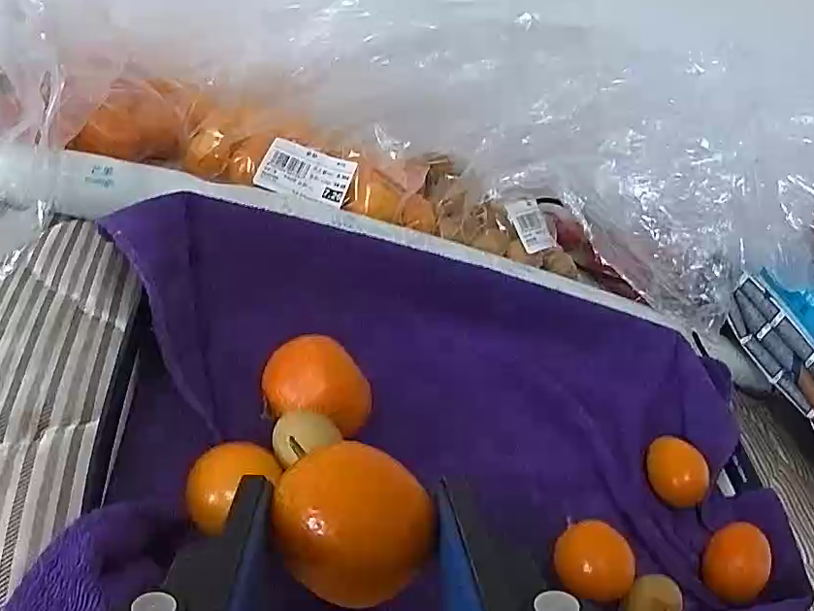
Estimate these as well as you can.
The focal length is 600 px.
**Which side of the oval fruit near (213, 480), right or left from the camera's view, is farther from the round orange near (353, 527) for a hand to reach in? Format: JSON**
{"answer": "left"}

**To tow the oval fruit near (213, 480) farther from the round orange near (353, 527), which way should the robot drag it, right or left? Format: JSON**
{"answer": "left"}

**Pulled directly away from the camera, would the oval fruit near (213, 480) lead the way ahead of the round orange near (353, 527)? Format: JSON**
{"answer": "yes"}

